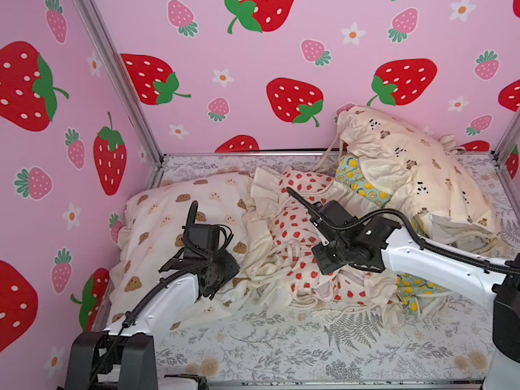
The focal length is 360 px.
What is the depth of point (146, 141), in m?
1.187
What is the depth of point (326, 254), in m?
0.768
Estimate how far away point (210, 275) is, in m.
0.675
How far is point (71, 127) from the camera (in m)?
0.834
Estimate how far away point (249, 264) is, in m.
0.913
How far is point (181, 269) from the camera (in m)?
0.603
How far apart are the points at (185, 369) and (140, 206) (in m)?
0.448
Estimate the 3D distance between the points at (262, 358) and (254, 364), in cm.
2.1
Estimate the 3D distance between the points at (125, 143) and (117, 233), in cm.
27.2
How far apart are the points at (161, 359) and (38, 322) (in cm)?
25.8
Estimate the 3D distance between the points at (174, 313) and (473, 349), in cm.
68.1
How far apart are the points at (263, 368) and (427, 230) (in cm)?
49.1
